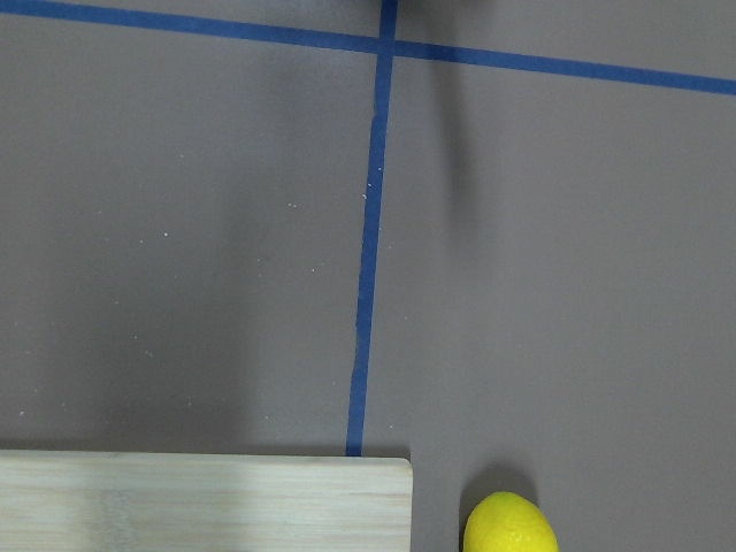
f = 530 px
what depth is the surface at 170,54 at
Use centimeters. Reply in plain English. That's 32.2cm.
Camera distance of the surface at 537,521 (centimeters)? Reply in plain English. Looks like 30.7cm.
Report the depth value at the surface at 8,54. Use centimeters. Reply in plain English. Around 31.4cm.
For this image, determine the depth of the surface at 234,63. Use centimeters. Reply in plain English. Roughly 32.5cm from the viewpoint.
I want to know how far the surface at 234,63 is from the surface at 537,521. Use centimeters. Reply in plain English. 32.7cm or so.
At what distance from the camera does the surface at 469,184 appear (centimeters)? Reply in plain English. The camera is 33.8cm from the surface at 469,184.
